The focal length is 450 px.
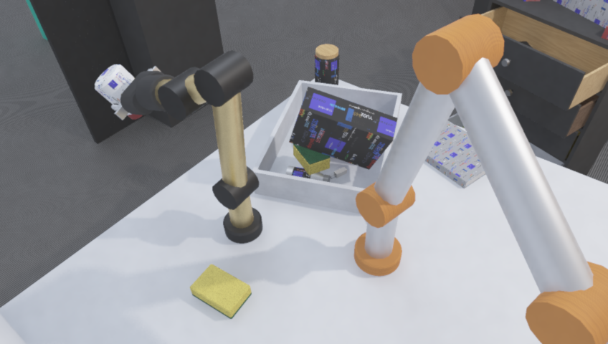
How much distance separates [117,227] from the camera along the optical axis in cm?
103.3

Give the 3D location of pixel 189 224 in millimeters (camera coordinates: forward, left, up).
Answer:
(1033, 263, -121)

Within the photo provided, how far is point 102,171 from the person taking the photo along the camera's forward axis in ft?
7.504

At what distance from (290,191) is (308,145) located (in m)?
0.116

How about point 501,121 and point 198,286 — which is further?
point 198,286

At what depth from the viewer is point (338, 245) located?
0.979 meters

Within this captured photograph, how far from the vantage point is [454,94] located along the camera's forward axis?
1.760 ft

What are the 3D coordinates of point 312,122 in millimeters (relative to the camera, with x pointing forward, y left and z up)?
(958, -19, 105)

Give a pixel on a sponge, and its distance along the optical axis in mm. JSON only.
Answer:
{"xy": [311, 160], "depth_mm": 1053}

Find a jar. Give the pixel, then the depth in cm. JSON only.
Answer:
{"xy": [327, 64], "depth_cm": 128.3}

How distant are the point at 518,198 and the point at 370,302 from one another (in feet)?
1.498

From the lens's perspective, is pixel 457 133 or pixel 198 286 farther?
pixel 457 133

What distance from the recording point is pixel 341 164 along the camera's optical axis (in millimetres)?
1160

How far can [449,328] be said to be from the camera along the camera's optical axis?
2.741 feet

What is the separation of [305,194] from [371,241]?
22.7cm

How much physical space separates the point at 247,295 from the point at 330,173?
0.393 metres

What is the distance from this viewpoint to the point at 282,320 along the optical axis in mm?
856

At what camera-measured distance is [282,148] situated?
3.974ft

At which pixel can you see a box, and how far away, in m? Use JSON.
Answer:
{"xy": [343, 129], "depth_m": 0.948}

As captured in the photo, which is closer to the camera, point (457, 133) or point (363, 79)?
point (457, 133)
